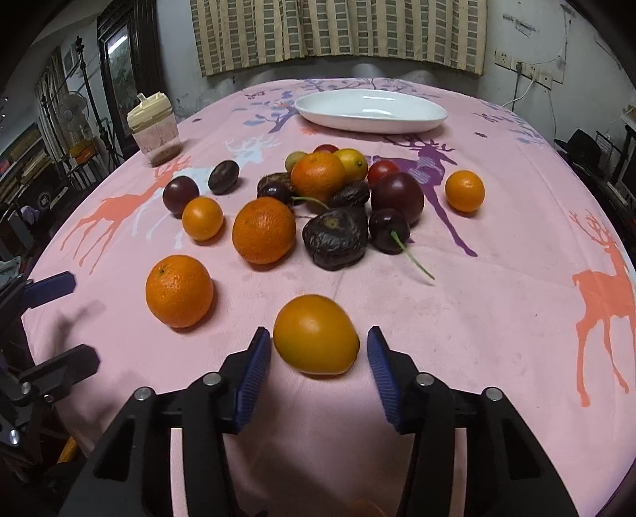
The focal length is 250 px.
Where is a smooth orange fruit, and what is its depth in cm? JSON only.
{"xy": [316, 334], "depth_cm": 9.9}
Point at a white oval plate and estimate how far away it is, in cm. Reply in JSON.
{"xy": [374, 109], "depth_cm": 37.4}
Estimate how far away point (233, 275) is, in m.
0.160
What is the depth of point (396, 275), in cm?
14.9
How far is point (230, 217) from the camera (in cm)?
20.2
